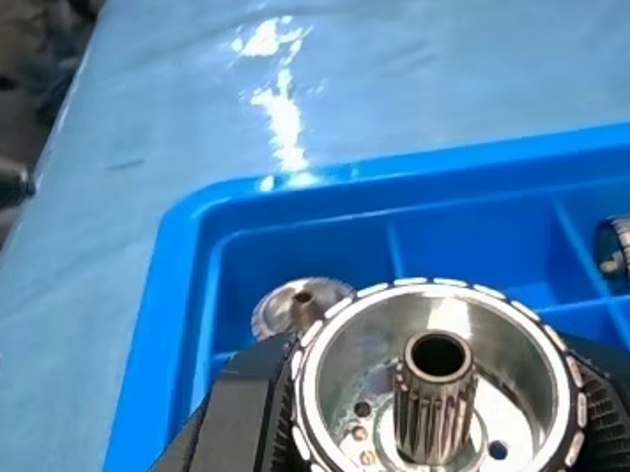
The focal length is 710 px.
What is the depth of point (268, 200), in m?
0.21
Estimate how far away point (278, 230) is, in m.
0.22
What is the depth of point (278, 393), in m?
0.08
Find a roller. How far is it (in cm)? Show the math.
Pixel: (432, 384)
Edges: (292, 436), (583, 436)
Apparent span = 583 - 292 = 291 px
Physical span: about 3.2 cm
Distance = focal length * physical span / apparent span = 710 * 3.2 / 291 = 7.8 cm
